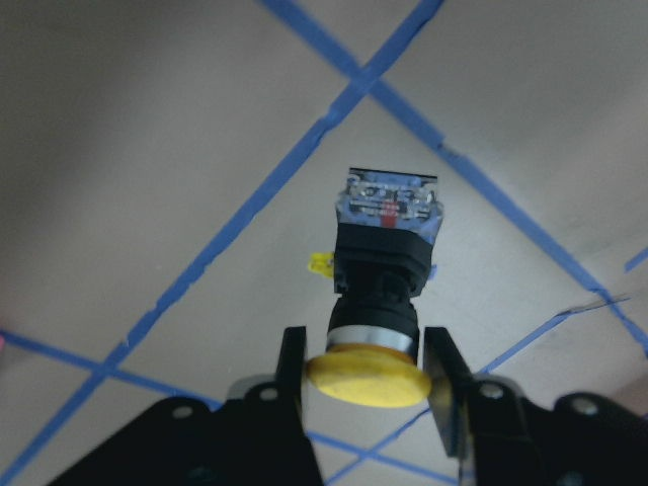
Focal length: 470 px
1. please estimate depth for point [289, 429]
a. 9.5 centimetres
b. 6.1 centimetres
a
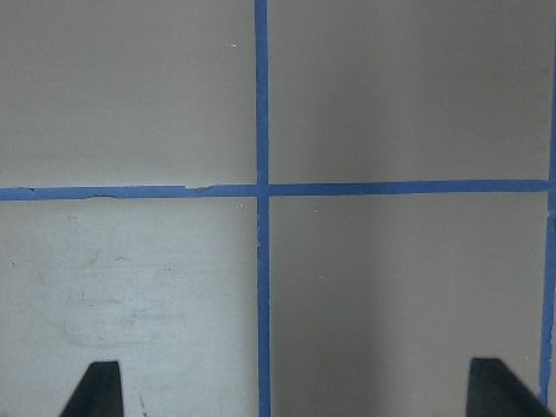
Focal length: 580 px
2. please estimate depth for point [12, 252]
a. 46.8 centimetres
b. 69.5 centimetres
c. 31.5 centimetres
a
